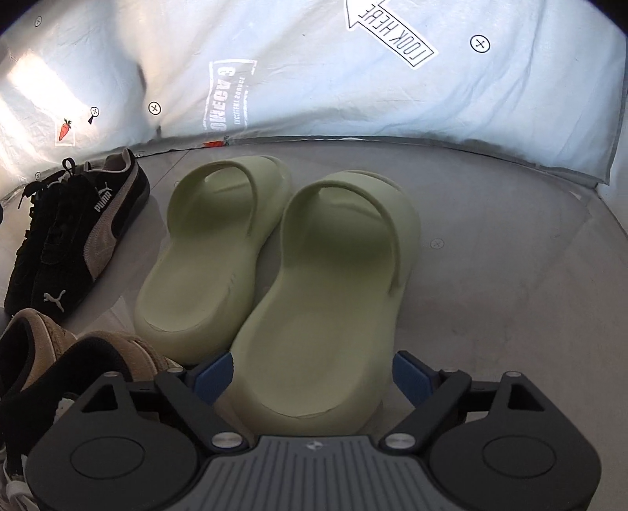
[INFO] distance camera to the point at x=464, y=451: 0.048 metres
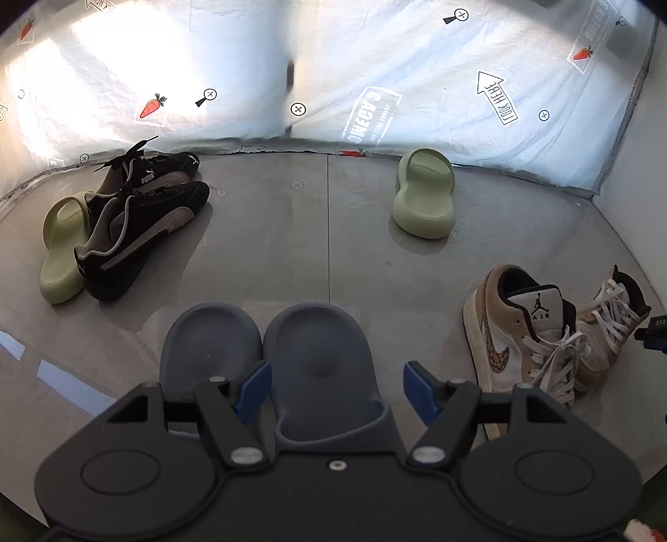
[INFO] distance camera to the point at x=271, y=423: 0.263 metres
